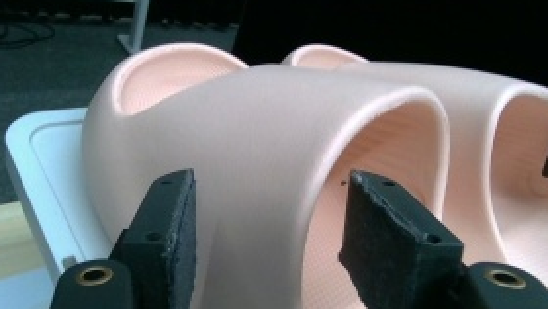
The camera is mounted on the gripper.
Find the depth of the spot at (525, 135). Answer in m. 0.216 m.
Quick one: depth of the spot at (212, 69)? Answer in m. I'd estimate 0.210 m.
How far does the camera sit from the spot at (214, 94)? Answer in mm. 137 mm from the camera.
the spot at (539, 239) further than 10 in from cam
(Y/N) N
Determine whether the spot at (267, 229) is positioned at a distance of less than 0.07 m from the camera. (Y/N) N
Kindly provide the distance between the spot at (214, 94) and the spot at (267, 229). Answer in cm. 5.5 cm
